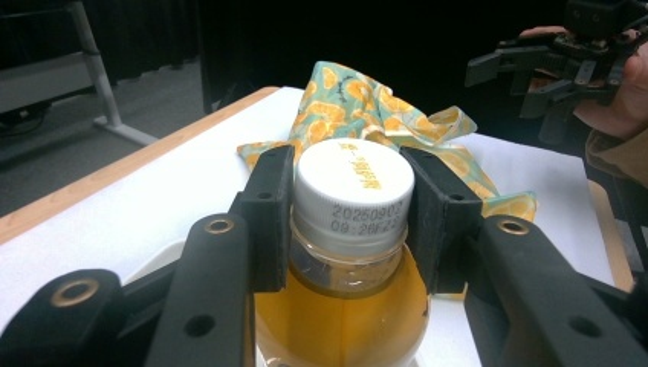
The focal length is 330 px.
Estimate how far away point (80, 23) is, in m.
1.357
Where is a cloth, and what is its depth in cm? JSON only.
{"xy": [352, 107], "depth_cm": 36.3}
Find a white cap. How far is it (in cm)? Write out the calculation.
Position in the image: (353, 175)
Opposite edges: (296, 188), (409, 207)
Apparent size = sqrt((409 - 296)**2 + (207 - 188)**2) = 115 px
Real size ~ 3.0 cm
Depth = focal length * real size / apparent size = 330 * 3.0 / 115 = 8.6 cm
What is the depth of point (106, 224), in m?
0.322
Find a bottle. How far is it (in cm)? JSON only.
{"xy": [344, 317], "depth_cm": 9.4}
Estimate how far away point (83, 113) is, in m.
1.788
